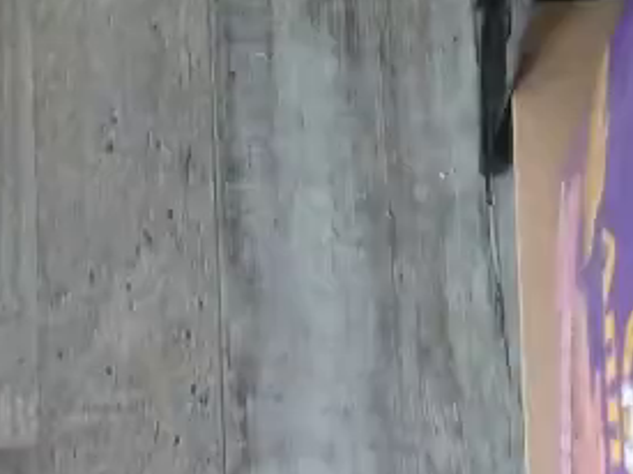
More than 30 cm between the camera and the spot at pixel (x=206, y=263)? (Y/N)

Y

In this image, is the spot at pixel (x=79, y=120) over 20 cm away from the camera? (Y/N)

Y

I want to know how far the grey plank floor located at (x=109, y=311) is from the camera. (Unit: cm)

44.4 cm

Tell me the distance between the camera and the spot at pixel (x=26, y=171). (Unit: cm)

45.3 cm

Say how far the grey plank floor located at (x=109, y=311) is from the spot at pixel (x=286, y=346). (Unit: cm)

5.6 cm

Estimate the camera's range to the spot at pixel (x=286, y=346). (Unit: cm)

43.9 cm

